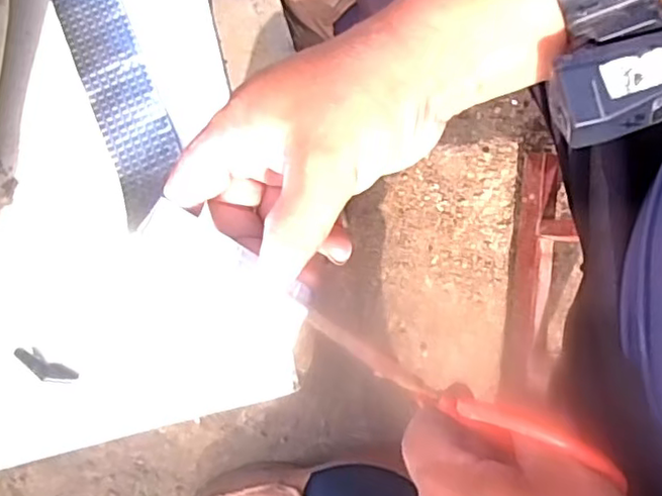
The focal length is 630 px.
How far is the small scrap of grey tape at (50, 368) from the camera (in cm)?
35.2
